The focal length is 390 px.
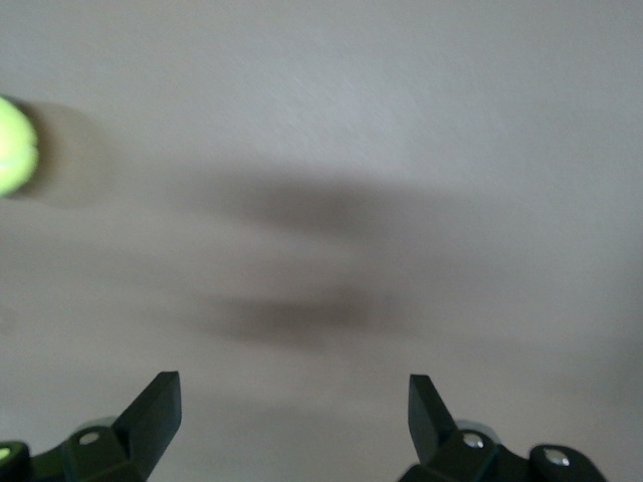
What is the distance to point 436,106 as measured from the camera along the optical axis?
244 mm

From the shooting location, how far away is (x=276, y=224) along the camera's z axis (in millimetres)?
263

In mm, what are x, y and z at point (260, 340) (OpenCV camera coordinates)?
(-46, 72, 283)

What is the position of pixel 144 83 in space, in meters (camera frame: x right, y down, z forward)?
(-0.115, -0.101, 0.246)

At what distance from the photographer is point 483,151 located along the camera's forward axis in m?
0.25

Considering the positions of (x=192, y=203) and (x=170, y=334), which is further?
(x=170, y=334)

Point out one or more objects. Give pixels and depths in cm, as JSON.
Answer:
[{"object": "tennis ball", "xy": [13, 145], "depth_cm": 23.7}]

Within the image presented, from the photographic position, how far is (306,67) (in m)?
0.24

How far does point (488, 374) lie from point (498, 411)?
3.3 centimetres

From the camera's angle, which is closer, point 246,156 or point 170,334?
point 246,156

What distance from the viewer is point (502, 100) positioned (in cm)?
24.2

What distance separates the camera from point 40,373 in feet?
0.97

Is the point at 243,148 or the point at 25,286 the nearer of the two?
the point at 243,148

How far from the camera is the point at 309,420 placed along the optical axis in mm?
297

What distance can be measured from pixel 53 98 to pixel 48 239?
0.10 meters

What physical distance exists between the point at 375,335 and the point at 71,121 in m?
0.25

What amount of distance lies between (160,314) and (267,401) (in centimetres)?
10.3

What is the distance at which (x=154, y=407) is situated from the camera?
0.415ft
